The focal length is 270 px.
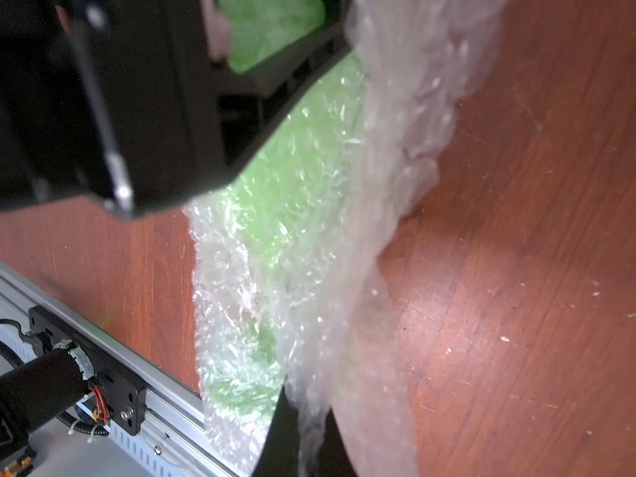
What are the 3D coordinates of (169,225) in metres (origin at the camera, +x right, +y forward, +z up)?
(-0.119, 0.208, 0.010)

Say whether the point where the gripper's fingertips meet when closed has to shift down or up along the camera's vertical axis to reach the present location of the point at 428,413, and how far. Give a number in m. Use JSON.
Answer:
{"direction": "down", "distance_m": 0.049}

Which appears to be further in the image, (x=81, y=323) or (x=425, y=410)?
(x=81, y=323)

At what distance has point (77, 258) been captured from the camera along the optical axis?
0.265 metres

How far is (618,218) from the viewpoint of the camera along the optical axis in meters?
0.118

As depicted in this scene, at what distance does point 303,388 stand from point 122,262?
0.243 meters

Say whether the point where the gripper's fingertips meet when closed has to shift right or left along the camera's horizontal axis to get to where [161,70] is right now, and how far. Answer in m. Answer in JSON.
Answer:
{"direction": "left", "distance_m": 0.026}

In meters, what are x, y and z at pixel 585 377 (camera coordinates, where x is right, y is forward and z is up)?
(0.127, 0.136, -0.062)

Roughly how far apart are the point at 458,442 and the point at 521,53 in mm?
191

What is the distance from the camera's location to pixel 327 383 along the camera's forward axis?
0.077m

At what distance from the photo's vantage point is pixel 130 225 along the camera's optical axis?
224mm

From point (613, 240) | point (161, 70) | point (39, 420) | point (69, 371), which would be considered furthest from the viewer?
point (69, 371)

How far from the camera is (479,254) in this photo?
0.451ft

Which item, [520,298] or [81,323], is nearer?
[520,298]

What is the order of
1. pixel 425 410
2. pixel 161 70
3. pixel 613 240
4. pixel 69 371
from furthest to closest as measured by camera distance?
1. pixel 69 371
2. pixel 425 410
3. pixel 613 240
4. pixel 161 70

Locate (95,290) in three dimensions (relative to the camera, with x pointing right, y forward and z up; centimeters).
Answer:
(-22.9, 26.5, -5.0)

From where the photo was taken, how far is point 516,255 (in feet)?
0.434

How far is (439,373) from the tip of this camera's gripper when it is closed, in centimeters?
9.9

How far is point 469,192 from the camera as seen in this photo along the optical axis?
13.3cm

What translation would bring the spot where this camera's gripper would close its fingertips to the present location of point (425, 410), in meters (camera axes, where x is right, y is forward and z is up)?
(0.069, 0.071, -0.048)

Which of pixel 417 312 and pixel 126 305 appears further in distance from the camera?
pixel 126 305

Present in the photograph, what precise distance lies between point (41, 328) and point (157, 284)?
0.690ft

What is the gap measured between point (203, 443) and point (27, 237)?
0.293 metres

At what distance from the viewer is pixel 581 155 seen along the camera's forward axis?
11.7cm

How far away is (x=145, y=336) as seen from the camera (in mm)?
253

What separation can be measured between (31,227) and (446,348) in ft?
1.373

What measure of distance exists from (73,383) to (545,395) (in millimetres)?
408
